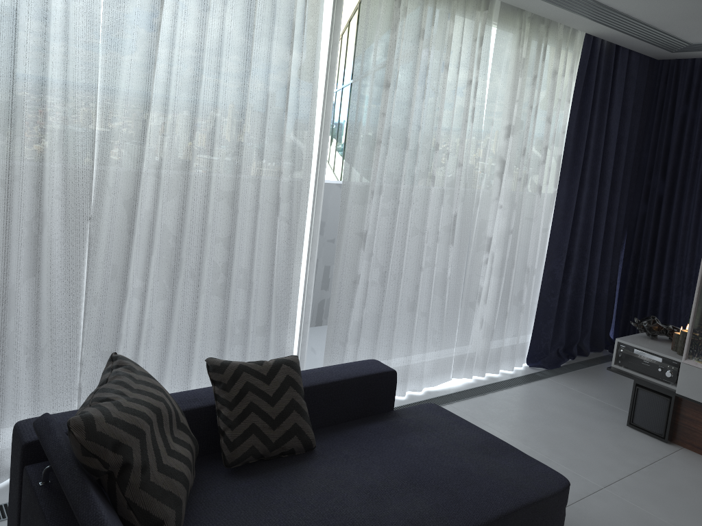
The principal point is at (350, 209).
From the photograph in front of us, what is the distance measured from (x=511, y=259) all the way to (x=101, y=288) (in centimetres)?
282

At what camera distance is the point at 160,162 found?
2.72 meters

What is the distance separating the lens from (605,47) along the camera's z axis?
466 cm

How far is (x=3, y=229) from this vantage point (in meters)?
2.38

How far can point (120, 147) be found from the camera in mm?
2656

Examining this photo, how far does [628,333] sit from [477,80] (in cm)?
293

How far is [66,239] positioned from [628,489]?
2.92 meters

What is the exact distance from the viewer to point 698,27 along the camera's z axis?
393cm

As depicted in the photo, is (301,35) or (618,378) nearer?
(301,35)

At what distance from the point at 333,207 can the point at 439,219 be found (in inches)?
27.7

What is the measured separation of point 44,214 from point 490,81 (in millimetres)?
2760

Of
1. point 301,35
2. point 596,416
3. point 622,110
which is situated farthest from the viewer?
point 622,110

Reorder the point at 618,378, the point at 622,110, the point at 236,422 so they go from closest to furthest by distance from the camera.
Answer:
the point at 236,422, the point at 618,378, the point at 622,110

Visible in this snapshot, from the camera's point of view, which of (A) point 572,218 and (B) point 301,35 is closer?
(B) point 301,35

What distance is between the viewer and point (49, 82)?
94.7 inches

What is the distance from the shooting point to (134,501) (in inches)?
65.9

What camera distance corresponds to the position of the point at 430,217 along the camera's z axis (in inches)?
147

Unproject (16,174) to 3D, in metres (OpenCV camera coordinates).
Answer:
(-1.32, -0.14, 2.39)

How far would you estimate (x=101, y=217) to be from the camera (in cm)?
260

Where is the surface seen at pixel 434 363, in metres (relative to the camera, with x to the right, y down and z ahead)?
(0.56, 1.02, 4.01)

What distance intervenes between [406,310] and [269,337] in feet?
3.21

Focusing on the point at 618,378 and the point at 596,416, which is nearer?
the point at 596,416

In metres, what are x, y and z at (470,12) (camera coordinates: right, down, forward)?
(0.74, -1.21, 3.73)
